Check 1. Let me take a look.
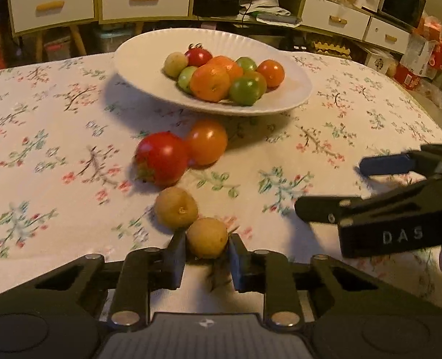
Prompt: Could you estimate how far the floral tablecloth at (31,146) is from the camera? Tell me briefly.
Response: 19.6 centimetres or so.

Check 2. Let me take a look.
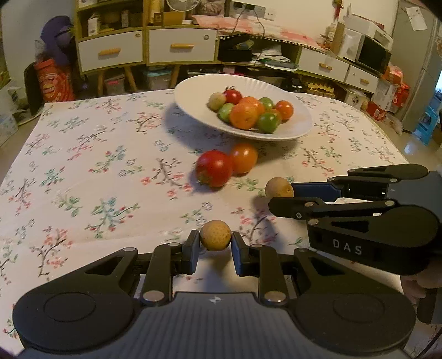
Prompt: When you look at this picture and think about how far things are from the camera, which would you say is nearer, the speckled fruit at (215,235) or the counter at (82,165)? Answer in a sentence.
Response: The speckled fruit is nearer the lens.

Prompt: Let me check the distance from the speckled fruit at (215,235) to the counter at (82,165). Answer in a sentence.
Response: The distance is about 18.7 centimetres.

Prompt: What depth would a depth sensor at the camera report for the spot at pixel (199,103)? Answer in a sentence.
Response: The camera is 28.6 centimetres from the spot at pixel (199,103).

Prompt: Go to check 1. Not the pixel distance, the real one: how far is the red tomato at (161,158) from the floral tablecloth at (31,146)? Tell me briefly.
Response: About 13.0 centimetres, straight-line.

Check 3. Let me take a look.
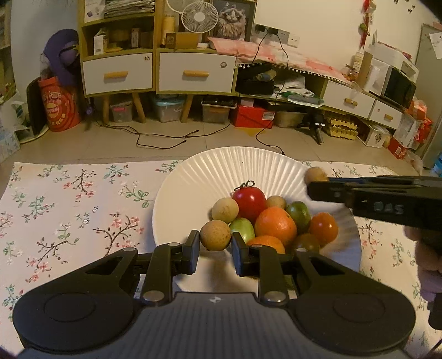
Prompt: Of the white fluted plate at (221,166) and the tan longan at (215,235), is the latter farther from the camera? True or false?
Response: False

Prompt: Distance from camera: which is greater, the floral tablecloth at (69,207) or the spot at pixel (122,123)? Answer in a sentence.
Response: That would be the spot at pixel (122,123).

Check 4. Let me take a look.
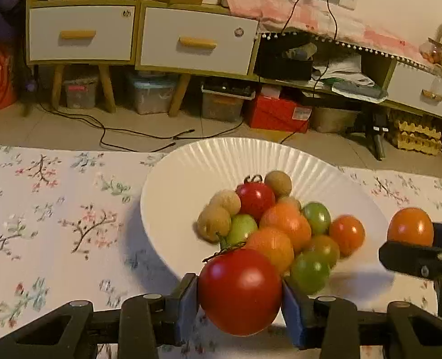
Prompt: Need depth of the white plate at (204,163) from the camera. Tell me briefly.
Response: Looks like 30.4 centimetres.

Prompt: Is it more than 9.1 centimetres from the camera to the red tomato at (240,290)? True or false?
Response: True

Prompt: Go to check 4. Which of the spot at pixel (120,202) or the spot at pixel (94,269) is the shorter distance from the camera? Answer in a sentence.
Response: That would be the spot at pixel (94,269).

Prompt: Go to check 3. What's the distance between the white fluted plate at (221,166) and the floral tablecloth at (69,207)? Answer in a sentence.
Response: I get 19.2 centimetres.

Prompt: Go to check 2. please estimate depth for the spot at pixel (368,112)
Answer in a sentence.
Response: I'd estimate 140.5 centimetres.

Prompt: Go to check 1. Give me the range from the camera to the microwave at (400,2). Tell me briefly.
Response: Maybe 105.8 centimetres.

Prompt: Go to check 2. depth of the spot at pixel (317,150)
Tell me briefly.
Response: Estimated at 28.1 centimetres.

